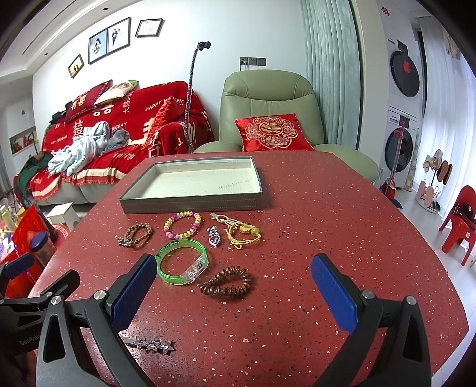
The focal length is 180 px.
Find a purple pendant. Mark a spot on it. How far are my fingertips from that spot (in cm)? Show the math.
Where the fingertips would meet: pixel (234, 253), depth ≈ 12.9 cm
Purple pendant: pixel (214, 238), depth ≈ 27.0 cm
Ahead = object depth - fingertip depth = 27.0 - 12.9 = 14.1 cm
Right of the fingertips ≈ -2.9 cm
Down from the fingertips ≈ 1.6 cm
Distance = √(ahead² + right² + down²) = √(14.1² + (-2.9)² + 1.6²) = 14.5 cm
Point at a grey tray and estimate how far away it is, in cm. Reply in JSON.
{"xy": [193, 205], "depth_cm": 33.4}
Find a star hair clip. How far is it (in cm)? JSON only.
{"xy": [152, 344], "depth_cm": 13.6}
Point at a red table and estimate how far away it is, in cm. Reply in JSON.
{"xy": [342, 214], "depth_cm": 31.4}
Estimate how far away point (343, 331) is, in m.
0.136
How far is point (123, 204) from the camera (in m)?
0.333
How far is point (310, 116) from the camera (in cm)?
116.7
